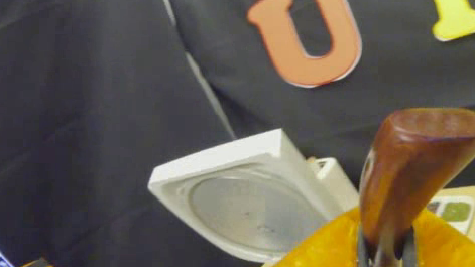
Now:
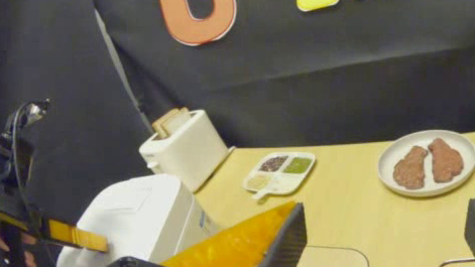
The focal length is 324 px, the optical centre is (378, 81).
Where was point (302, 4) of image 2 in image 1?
[440, 33]
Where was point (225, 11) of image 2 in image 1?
[347, 46]
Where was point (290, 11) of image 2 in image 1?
[425, 42]
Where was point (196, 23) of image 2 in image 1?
[312, 62]
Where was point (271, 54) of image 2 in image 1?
[413, 91]
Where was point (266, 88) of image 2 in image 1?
hidden
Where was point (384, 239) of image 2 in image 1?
out of view
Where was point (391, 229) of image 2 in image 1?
out of view
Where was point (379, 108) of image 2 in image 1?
out of view
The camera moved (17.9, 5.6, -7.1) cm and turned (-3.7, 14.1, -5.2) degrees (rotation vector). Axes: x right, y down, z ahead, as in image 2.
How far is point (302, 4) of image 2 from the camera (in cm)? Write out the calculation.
Match in image 1: (440, 33)
Lens distortion: too large to triangulate
Depth ≈ 78.3 cm
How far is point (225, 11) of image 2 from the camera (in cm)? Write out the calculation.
Match in image 1: (347, 46)
Lens distortion: too large to triangulate
Depth ≈ 80.1 cm
